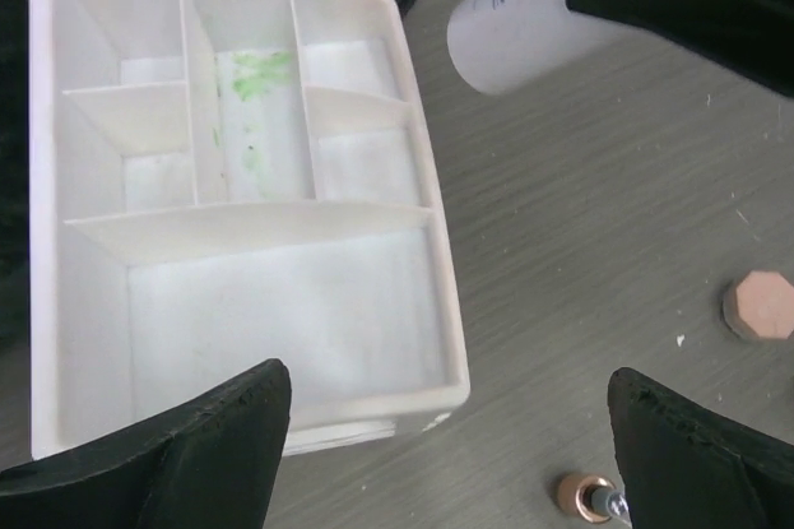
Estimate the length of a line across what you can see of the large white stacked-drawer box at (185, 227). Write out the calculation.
True size: about 17.5 cm
Edge pixels: (31, 228), (445, 226)
Size in the image = sqrt((445 - 31)^2 + (228 - 226)^2) = 414 px
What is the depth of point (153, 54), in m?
0.304
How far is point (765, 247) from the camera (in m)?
0.554
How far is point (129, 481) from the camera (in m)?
0.075
